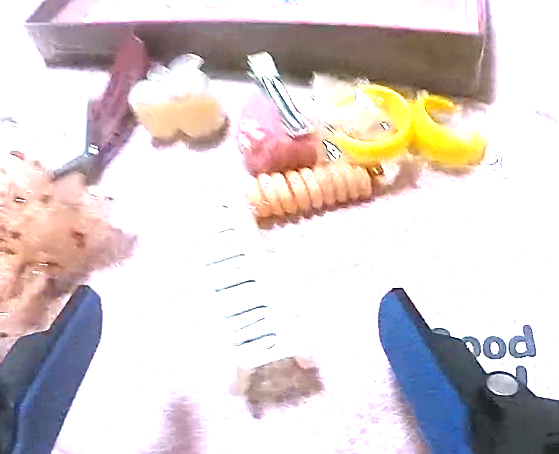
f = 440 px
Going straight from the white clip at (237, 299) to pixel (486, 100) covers 16cm.
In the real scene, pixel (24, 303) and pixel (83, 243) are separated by 4cm, point to point.
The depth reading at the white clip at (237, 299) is 14cm.
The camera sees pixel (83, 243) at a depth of 17cm.
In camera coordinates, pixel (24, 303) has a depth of 16cm.
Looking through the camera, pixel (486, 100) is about 20cm away.
